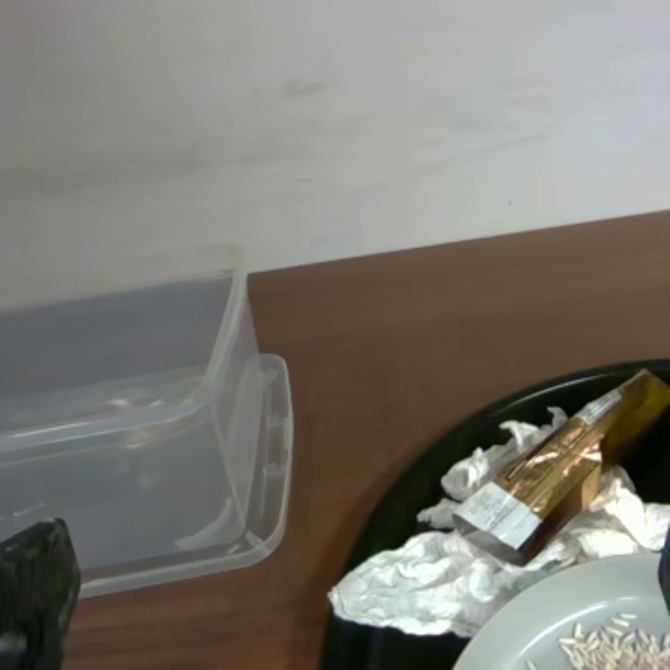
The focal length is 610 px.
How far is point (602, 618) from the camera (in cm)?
24.0
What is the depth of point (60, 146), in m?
0.520
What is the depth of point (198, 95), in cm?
51.3
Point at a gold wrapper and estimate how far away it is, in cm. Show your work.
Location: (518, 510)
Endpoints: (547, 440), (597, 493)
Size in pixels = √((597 - 547)² + (493 - 440)²) = 73 px
True size ≈ 3.1 cm
Depth = focal length · true size / size in pixels = 610 · 3.1 / 73 = 25.9 cm
